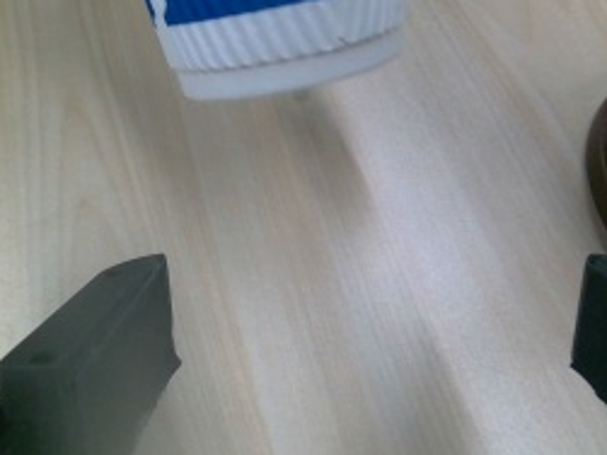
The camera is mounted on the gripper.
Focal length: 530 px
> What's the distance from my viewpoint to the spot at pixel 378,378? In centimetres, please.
14.8
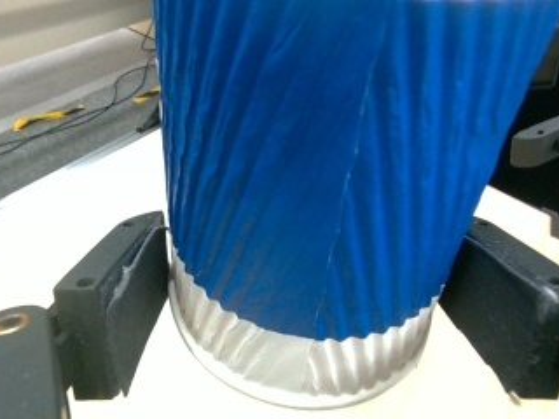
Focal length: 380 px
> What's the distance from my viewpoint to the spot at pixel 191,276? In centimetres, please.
7.5
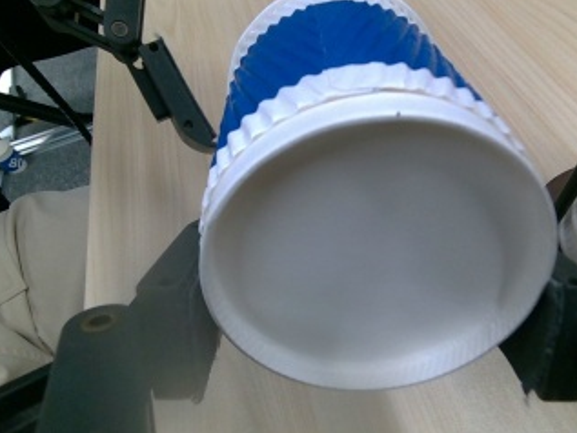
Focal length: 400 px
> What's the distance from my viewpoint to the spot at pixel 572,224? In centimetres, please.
16.5
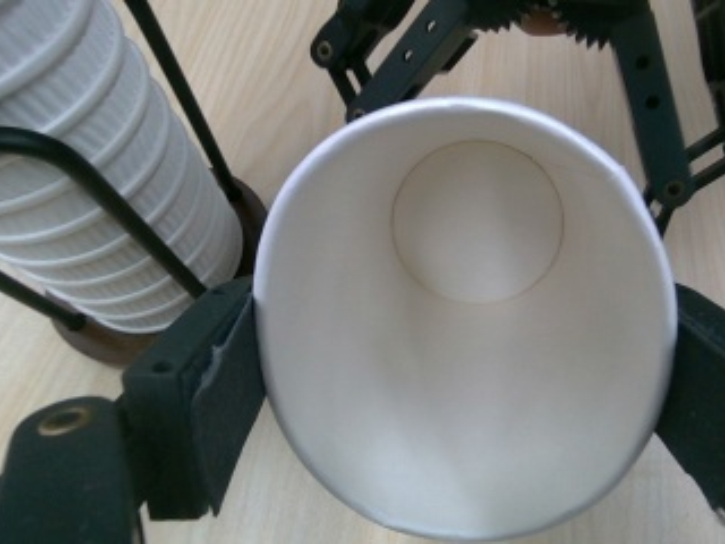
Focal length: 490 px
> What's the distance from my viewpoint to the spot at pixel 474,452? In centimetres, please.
9.7
